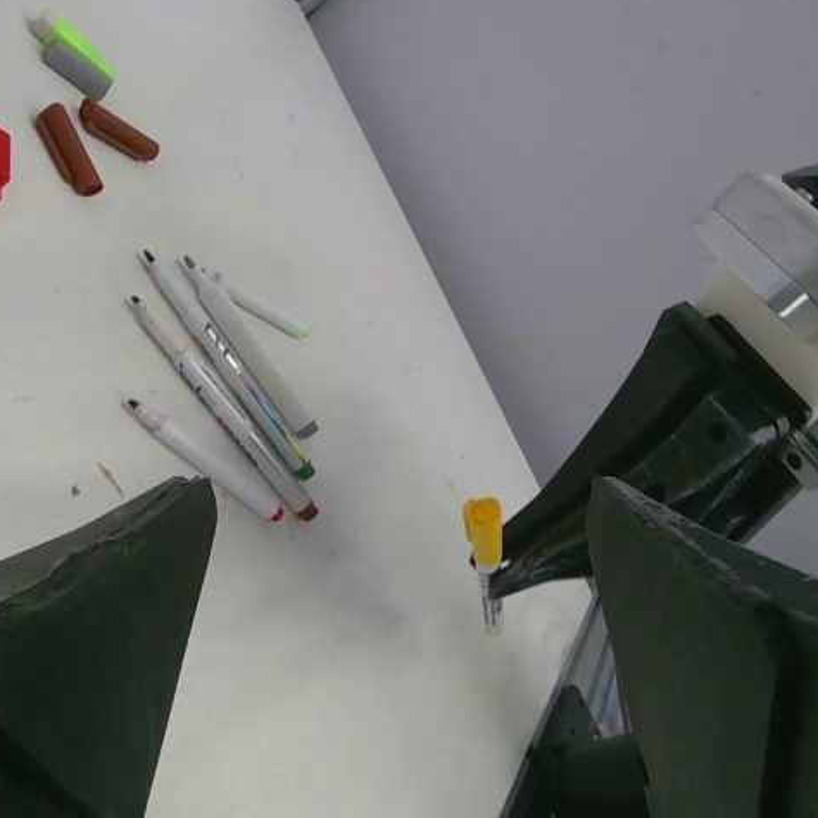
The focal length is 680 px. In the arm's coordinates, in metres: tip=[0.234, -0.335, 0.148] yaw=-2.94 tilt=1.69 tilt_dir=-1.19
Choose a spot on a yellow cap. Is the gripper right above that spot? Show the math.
Yellow cap: at (482, 511)
Where the gripper would land: (40, 671)
Offset right in the image ≈ 0.070 m
Offset up in the image ≈ 0.057 m
Image right, in the arm's axes = (cos(yaw), sin(yaw)) = (cos(-2.94), sin(-2.94)) = (-0.980, -0.200)
Image up, in the arm's axes = (-sin(yaw), cos(yaw)) = (0.200, -0.980)
Move = offset right × image right + offset up × image up = 0.070 × (-0.980, -0.200) + 0.057 × (0.200, -0.980) = (-0.057, -0.070) m
New position = tip + move = (0.234, -0.335) + (-0.057, -0.070) = (0.177, -0.405) m
Distance to move = √((-0.057)² + (-0.070)²) = 0.090 m
Lined up (within 0.02 m)? 0.090 ≥ 0.02, so no
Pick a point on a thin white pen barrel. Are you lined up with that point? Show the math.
Thin white pen barrel: at (216, 301)
Where the gripper would land: (40, 671)
Offset right in the image ≈ -0.006 m, ignoring height (the point only appears right of the landing spot because of the viewpoint)
Offset up in the image ≈ 0.196 m
Image right, in the arm's axes = (cos(yaw), sin(yaw)) = (cos(-2.94), sin(-2.94)) = (-0.980, -0.200)
Image up, in the arm's axes = (-sin(yaw), cos(yaw)) = (0.200, -0.980)
Move = offset right × image right + offset up × image up = -0.006 × (-0.980, -0.200) + 0.196 × (0.200, -0.980) = (0.045, -0.191) m
New position = tip + move = (0.234, -0.335) + (0.045, -0.191) = (0.279, -0.526) m
Distance to move = √(0.045² + (-0.191)²) = 0.196 m
Lined up (within 0.02 m)? 0.196 ≥ 0.02, so no
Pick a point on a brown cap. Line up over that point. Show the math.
Brown cap: at (59, 135)
Where the gripper would land: (40, 671)
Offset right in the image ≈ -0.105 m, ignoring height (the point only appears right of the landing spot because of the viewpoint)
Offset up in the image ≈ 0.200 m
Image right, in the arm's axes = (cos(yaw), sin(yaw)) = (cos(-2.94), sin(-2.94)) = (-0.980, -0.200)
Image up, in the arm's axes = (-sin(yaw), cos(yaw)) = (0.200, -0.980)
Move = offset right × image right + offset up × image up = -0.105 × (-0.980, -0.200) + 0.200 × (0.200, -0.980) = (0.143, -0.175) m
New position = tip + move = (0.234, -0.335) + (0.143, -0.175) = (0.377, -0.510) m
Distance to move = √(0.143² + (-0.175)²) = 0.226 m
Lined up to begin with (within 0.02 m)? 0.226 ≥ 0.02, so no
